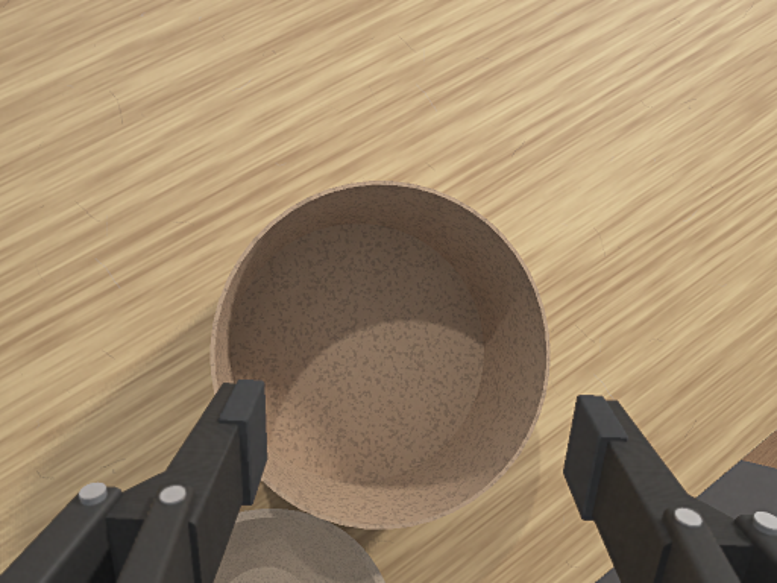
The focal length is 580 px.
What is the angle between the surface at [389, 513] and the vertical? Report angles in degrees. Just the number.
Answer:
0
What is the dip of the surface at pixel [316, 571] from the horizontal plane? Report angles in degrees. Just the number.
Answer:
38
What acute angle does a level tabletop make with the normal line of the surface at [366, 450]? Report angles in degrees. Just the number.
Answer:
90
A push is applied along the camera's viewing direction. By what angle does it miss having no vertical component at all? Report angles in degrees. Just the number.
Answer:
77
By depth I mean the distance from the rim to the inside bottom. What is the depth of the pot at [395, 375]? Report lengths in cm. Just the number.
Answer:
9
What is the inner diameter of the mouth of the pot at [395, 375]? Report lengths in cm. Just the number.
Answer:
17
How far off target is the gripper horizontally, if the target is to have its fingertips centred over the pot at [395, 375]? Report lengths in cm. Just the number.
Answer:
3
